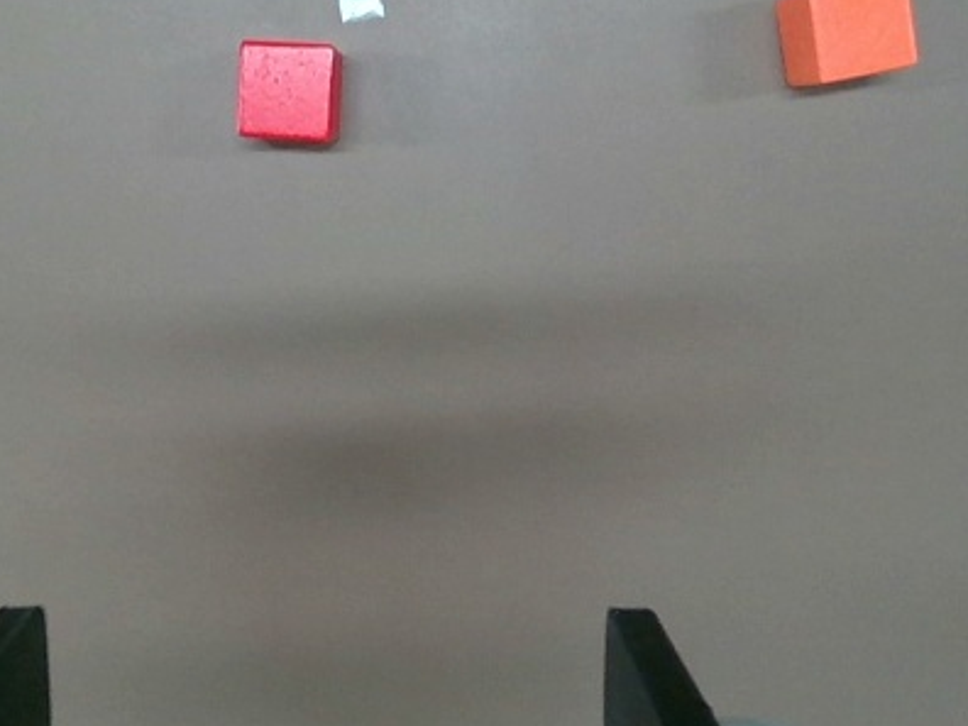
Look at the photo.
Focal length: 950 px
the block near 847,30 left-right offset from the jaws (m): right by 0.24
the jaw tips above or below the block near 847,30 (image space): below
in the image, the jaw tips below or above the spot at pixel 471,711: above
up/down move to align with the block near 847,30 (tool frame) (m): up by 0.16
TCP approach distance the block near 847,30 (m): 0.33
